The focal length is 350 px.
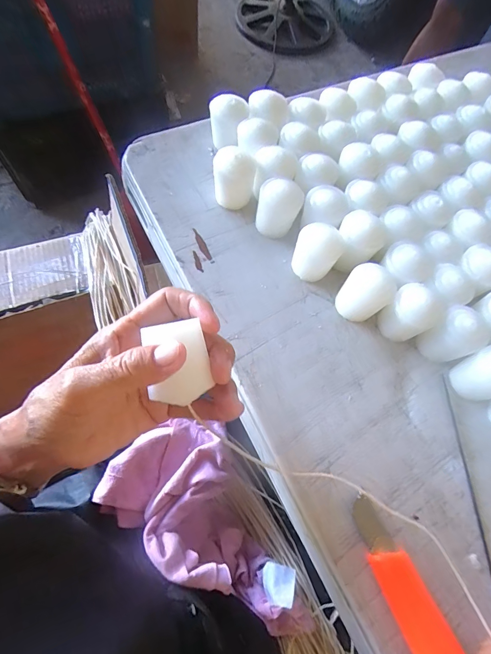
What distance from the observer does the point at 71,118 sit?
103.7 cm

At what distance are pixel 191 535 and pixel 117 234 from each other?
1.394 ft

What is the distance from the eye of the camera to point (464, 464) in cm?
26.9

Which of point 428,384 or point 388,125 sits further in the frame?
point 388,125

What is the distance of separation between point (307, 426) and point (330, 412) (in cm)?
2.2

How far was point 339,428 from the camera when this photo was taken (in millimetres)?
269

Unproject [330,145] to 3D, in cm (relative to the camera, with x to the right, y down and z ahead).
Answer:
(8.0, -17.2, 32.9)

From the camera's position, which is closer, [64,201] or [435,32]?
[435,32]

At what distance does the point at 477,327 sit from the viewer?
0.261 metres

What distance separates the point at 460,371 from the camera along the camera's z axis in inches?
11.14

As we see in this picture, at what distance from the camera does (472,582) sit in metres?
0.236

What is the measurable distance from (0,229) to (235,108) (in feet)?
3.935

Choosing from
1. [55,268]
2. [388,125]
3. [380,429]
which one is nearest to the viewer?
[380,429]

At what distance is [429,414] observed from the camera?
0.925 ft

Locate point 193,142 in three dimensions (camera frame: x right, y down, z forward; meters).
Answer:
(-0.054, -0.194, 0.367)

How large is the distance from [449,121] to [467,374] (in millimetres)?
263

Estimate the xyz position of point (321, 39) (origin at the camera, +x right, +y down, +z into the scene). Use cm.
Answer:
(38.2, -144.4, 174.6)

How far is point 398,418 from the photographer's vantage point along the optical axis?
0.909 ft

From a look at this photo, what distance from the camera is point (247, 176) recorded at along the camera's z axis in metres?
0.302

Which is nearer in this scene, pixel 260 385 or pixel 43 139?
pixel 260 385

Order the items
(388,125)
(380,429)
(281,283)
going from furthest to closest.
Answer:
(388,125) → (281,283) → (380,429)

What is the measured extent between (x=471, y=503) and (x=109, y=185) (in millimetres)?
539

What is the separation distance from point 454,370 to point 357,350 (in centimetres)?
8.3
